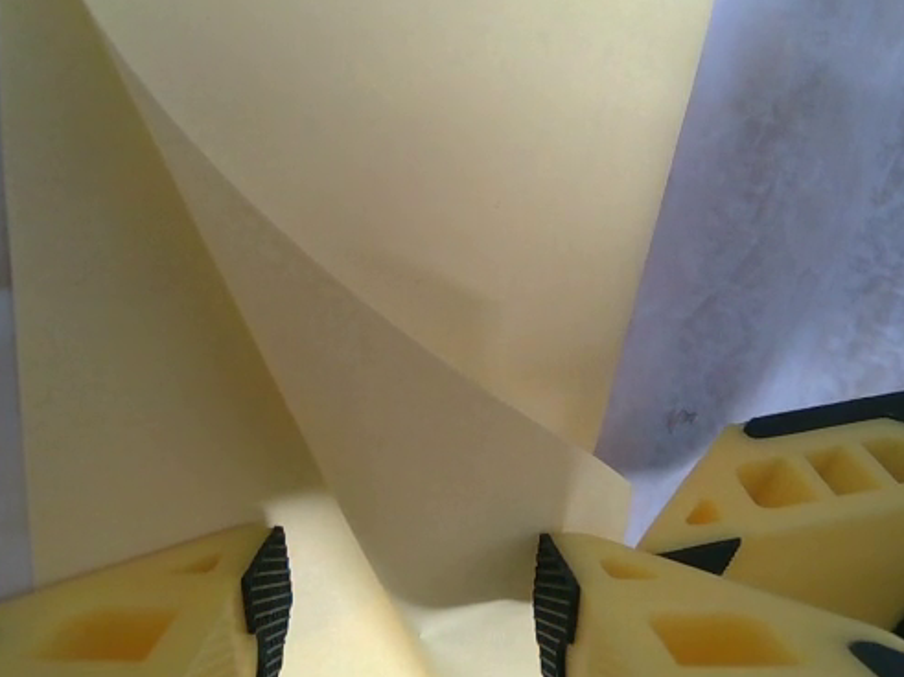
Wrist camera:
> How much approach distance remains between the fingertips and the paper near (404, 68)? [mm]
20
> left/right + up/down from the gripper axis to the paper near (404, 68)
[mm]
1 left, then 59 up
